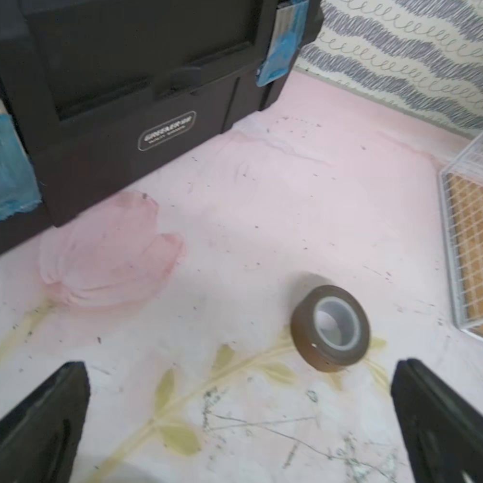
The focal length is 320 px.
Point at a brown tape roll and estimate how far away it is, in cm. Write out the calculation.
Location: (331, 334)
Endpoints: (295, 345), (363, 311)
Apparent size = sqrt((363 - 295)^2 + (345 - 311)^2) = 76 px
Real size: about 5.9 cm
Depth = focal length * real size / apparent size = 320 * 5.9 / 76 = 24.8 cm
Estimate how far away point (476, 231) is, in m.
0.35
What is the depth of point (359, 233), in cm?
33.6
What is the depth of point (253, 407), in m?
0.23
